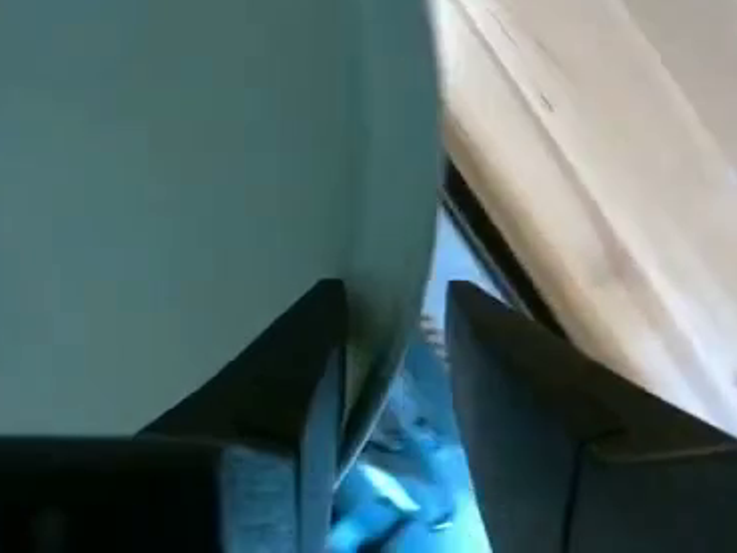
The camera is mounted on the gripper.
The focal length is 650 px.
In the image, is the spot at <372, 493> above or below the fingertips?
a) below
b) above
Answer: a)
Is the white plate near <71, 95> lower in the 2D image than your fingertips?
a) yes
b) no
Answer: b)
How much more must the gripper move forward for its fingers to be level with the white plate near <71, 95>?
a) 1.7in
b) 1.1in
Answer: a)
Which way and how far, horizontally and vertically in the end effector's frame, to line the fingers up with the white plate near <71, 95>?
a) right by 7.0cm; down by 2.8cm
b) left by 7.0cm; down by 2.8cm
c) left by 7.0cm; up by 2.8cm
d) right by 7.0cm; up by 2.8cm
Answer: c)
